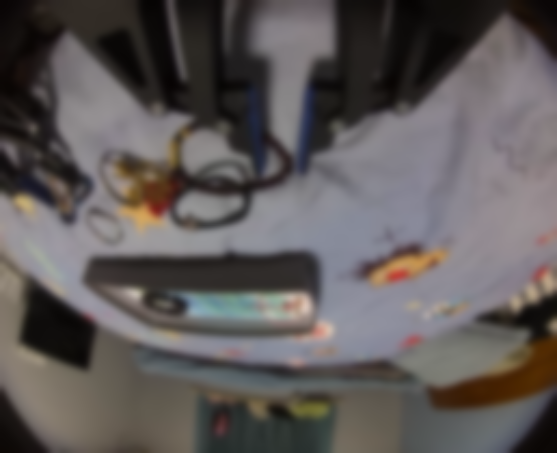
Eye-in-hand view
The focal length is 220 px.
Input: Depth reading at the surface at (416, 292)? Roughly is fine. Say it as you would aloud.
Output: ten inches
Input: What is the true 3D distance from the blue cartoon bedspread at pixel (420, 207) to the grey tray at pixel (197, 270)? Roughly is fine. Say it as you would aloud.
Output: seven inches
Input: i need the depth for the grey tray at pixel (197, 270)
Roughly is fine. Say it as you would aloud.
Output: seven inches
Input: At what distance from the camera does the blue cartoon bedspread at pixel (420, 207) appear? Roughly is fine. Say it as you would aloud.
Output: five inches
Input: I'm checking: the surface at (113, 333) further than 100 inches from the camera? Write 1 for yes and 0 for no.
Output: 0
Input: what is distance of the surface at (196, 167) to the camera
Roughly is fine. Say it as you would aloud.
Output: five inches
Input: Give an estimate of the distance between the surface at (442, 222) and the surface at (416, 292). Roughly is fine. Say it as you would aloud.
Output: seven inches
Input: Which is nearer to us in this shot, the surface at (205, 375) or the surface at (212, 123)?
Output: the surface at (212, 123)
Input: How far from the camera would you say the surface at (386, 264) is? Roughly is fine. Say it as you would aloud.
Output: seven inches
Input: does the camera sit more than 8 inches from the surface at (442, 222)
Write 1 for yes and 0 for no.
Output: 0
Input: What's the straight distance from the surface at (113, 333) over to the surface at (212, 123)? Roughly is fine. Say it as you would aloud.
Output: ninety-two inches
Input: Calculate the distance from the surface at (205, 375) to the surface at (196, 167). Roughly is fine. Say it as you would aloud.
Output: fifty-two inches
